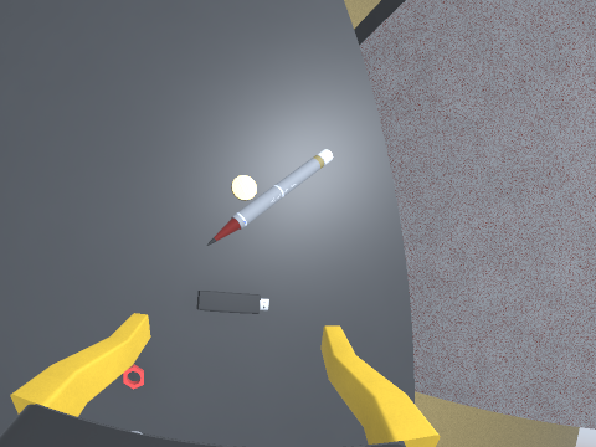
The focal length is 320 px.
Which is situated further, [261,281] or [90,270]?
[261,281]

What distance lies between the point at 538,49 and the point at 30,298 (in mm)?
716

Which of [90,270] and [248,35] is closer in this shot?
[90,270]

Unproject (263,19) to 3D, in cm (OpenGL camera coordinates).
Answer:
(-2.8, 19.1, -26.0)

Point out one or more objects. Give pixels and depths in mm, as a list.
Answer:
- coin (243, 188): 219 mm
- nut (133, 383): 162 mm
- plug (231, 302): 196 mm
- pen (273, 195): 219 mm

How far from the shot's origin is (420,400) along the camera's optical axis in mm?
1275

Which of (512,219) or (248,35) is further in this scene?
(512,219)

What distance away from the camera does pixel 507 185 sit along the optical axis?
495 mm

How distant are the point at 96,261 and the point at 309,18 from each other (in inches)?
11.68

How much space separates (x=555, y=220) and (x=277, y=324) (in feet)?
1.588

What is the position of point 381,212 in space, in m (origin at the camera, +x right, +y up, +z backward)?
(0.073, 0.009, -0.274)

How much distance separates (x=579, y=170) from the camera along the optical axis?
36.8 centimetres

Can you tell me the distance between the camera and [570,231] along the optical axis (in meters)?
0.388

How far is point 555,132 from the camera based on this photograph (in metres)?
0.397

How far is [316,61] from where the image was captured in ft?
0.905

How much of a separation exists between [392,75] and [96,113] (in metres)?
0.725

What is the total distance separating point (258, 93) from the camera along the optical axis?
9.50 inches

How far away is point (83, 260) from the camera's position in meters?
0.165
